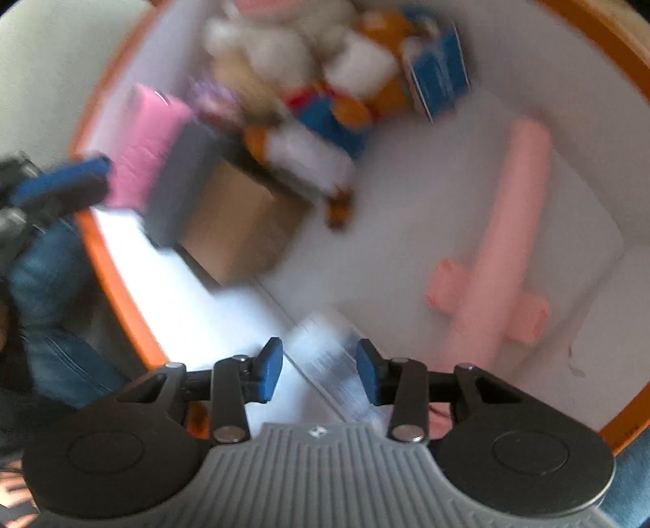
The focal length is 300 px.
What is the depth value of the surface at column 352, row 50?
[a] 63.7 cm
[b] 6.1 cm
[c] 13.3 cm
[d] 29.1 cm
c
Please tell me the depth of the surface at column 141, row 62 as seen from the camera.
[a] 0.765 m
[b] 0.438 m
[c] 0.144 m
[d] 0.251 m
c
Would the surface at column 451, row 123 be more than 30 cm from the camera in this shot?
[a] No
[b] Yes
a
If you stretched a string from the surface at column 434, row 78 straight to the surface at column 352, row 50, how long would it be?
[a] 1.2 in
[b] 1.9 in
b
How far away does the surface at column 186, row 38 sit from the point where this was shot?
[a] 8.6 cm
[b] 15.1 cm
b
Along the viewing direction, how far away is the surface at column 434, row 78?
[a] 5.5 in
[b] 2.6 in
a
